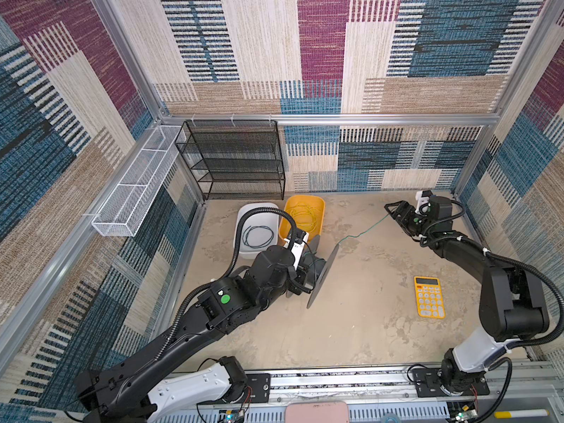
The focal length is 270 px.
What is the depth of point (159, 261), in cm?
94.0
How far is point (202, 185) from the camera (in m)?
1.223
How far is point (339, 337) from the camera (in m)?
0.836
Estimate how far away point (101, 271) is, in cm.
69.3
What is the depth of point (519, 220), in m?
0.902
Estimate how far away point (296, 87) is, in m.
0.903
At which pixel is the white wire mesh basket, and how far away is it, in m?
(123, 213), 0.716 m
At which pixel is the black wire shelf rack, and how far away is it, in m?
(232, 159), 1.123 m
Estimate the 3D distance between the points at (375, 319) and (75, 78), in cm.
103.3
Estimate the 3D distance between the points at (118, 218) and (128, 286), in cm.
22.1
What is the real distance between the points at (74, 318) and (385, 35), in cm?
109.5
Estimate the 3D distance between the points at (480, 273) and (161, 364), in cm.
59.8
